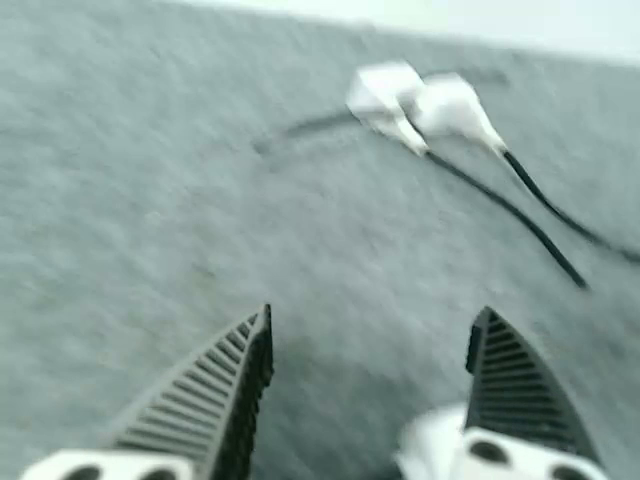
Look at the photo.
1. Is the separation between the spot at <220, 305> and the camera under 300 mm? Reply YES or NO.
YES
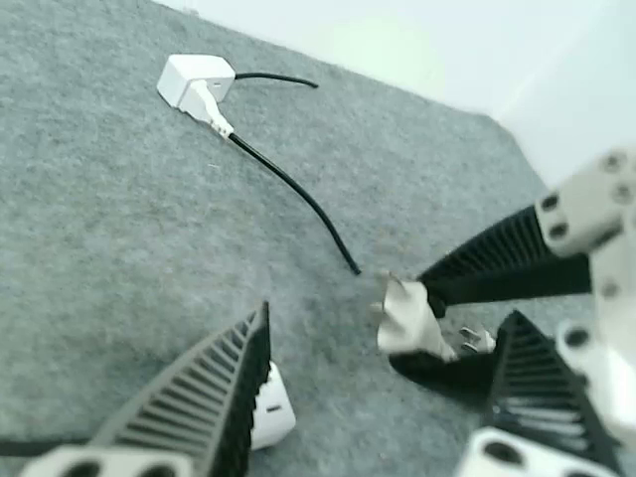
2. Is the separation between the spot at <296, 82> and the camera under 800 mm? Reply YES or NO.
YES
